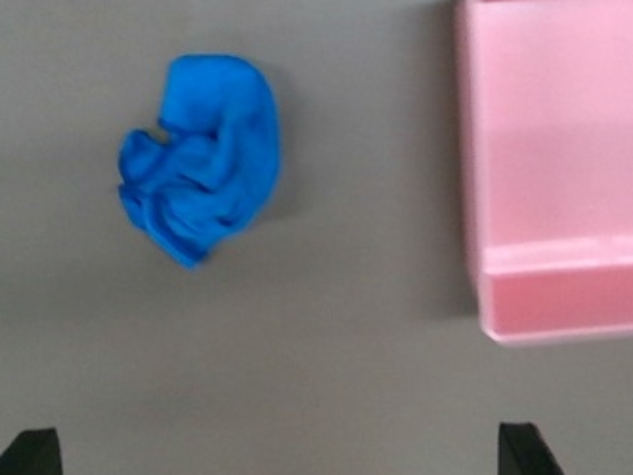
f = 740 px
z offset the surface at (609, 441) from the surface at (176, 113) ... 9.2 centimeters.
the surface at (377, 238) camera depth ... 58.8 centimeters.
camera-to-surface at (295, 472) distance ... 64.8 centimeters.
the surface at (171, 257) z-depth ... 59.7 centimeters.
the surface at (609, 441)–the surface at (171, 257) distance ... 39.6 centimeters.
